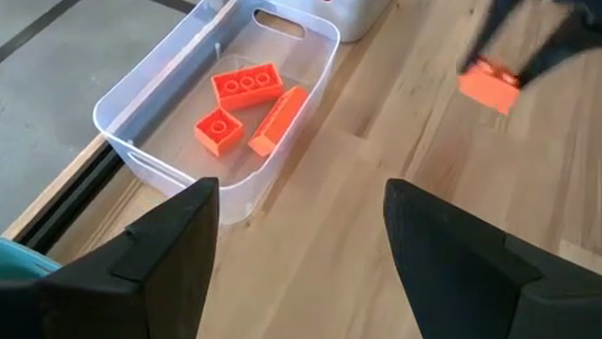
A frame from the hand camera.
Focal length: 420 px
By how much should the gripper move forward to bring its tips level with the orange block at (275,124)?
10.3 inches.
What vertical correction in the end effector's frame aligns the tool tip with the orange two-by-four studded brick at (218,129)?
Down: 3.2 inches.
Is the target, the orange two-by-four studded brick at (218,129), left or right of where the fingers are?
Left.
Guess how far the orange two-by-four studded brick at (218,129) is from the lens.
15.4 inches.
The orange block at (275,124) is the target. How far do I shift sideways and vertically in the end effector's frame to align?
Left: 0.3 inches, then down: 2.9 inches.
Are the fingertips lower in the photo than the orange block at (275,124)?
Yes.
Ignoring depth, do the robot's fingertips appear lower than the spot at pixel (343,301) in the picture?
No.
